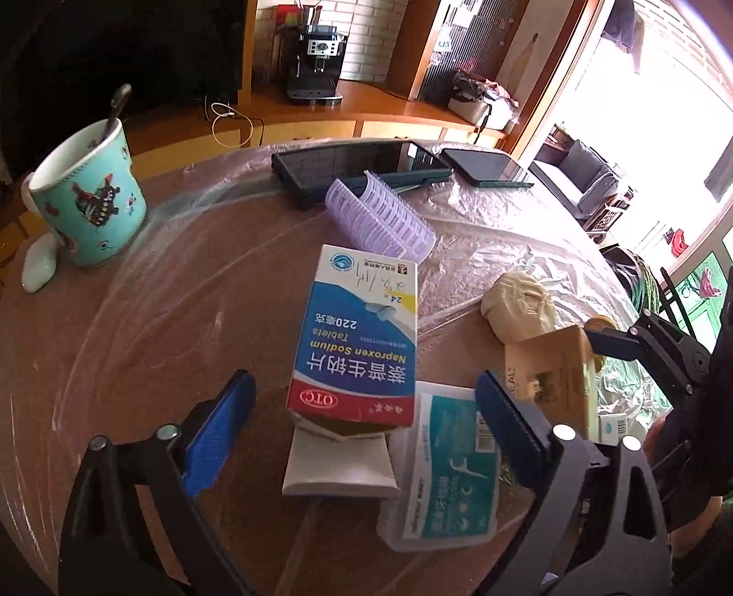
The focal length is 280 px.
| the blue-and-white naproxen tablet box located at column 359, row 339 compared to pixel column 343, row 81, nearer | the blue-and-white naproxen tablet box located at column 359, row 339 |
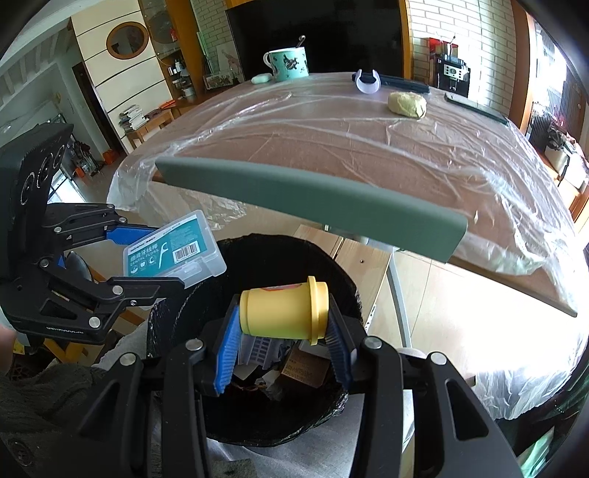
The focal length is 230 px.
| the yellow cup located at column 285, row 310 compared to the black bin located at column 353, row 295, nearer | the yellow cup |
